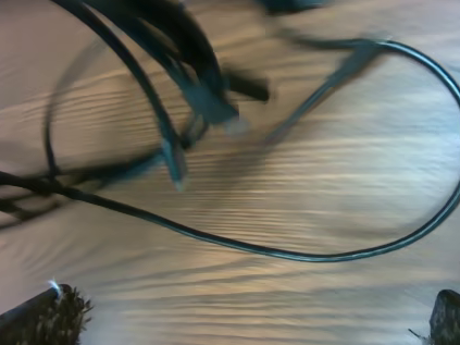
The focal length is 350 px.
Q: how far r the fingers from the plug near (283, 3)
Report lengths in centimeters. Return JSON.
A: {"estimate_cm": 20.6}
